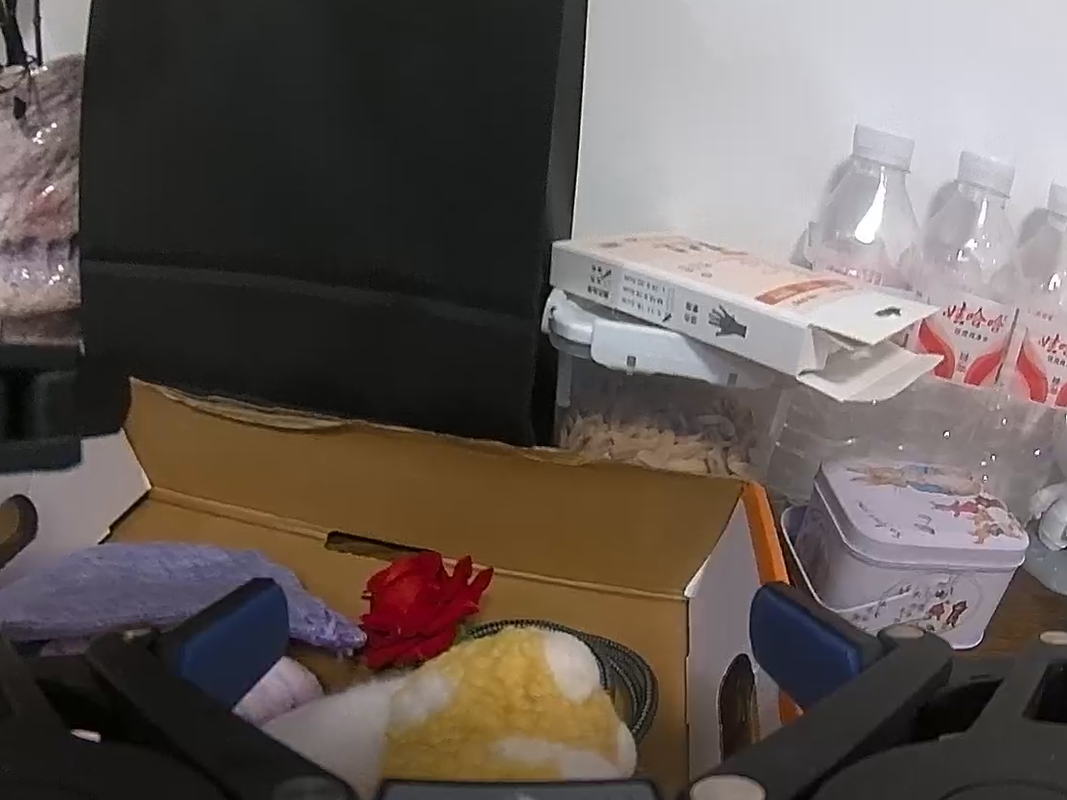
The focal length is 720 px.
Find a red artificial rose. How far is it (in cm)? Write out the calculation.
Position in the image: (425, 604)
Opposite edges: (368, 606), (470, 620)
Span in the image = √((470 − 368)² + (620 − 606)²) = 103 px
Physical span ≈ 4.0 cm
Depth = focal length × physical span ÷ span in the image = 720 × 4.0 ÷ 103 = 28.0 cm
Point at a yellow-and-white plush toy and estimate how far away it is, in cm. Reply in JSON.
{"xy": [511, 715], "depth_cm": 15.2}
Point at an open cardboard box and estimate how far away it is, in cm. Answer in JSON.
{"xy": [511, 542], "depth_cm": 32.6}
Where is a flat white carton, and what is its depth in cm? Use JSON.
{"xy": [741, 312], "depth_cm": 25.9}
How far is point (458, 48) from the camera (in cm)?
25.1
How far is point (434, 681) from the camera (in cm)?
17.2
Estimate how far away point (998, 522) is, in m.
0.286
